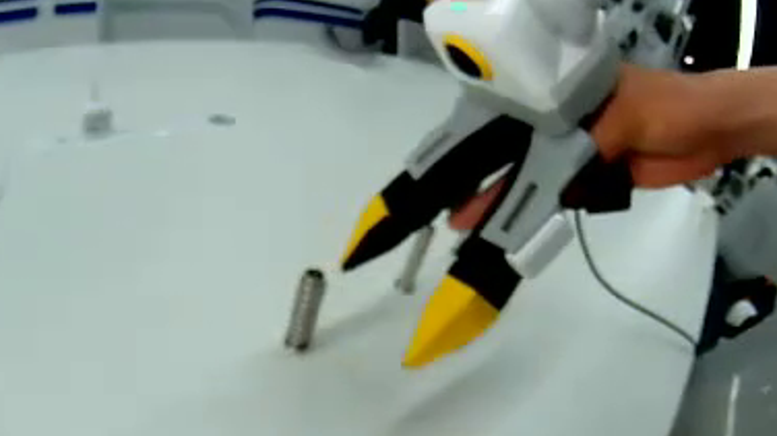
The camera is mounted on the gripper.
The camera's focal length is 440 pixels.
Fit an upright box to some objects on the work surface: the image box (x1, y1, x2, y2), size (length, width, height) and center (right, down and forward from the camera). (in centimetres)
1. metal spring: [283, 269, 327, 351], [1.5, 0.6, 5.7], [-4.8, 5.7, 24.2] cm

